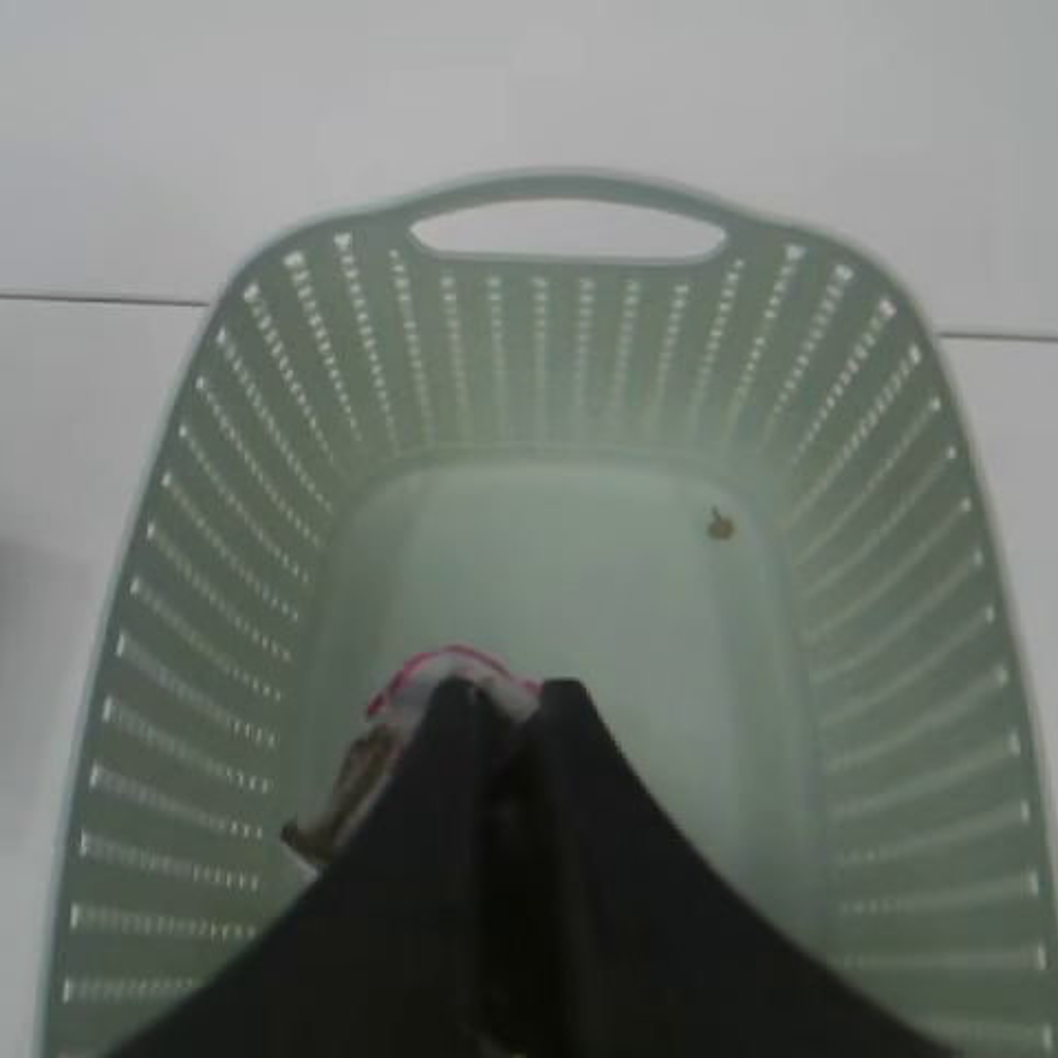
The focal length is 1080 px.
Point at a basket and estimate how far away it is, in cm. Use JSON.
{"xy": [221, 444], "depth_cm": 22.7}
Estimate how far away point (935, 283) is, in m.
0.329
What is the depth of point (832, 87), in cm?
36.3
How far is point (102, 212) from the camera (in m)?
0.347
